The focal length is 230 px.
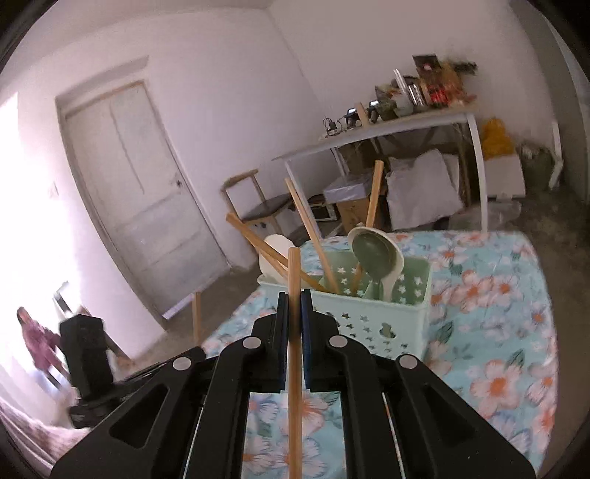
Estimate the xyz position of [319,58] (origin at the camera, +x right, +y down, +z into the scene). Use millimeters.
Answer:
(303, -2030, 1860)

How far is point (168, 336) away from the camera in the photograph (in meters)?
1.374

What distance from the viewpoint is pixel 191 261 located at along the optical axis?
1.796 m

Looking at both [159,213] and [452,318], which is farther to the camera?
[159,213]

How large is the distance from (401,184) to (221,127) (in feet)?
4.916

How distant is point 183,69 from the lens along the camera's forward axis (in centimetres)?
140.8

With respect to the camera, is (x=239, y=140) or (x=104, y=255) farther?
(x=239, y=140)

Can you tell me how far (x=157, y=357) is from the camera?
1.186 m

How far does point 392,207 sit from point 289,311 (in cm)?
140.3

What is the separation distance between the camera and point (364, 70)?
1649 mm

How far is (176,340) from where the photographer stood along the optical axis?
4.263ft

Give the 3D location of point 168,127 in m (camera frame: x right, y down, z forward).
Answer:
(-1.000, -0.945, 1.467)

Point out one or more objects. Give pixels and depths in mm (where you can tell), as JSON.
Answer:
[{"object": "seated person", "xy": [37, 339]}, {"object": "basket", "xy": [387, 317], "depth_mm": 163}, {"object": "pale soup spoon", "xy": [376, 254], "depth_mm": 190}, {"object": "door", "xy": [140, 199], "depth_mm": 1492}]

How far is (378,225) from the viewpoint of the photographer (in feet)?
4.695

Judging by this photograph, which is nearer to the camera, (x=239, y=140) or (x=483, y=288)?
(x=483, y=288)

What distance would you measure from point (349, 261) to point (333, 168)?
2.409 meters

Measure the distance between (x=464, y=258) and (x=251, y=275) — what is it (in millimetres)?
1560

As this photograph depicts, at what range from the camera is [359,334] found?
202 mm
